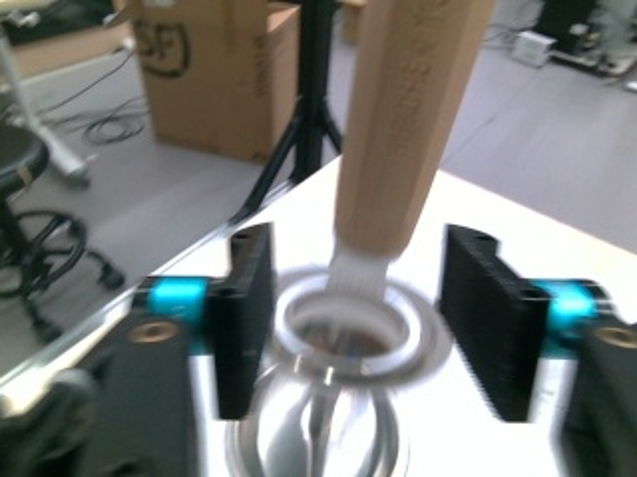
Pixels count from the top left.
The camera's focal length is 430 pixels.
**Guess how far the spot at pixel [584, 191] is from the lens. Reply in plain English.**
Roughly 1.76 m from the viewpoint.

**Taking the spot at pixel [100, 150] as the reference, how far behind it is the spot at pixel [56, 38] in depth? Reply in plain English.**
Around 0.49 m, I think.

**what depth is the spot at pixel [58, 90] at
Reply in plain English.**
Looks like 2.07 m.

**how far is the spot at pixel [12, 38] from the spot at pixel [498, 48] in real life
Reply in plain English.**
Looks like 2.85 m.

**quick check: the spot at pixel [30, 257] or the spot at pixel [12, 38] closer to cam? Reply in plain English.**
Going with the spot at pixel [30, 257].

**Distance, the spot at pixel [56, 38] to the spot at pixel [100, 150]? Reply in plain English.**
I'd say 0.96 m.

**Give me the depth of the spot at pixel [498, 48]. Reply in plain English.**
I'd estimate 2.92 m.

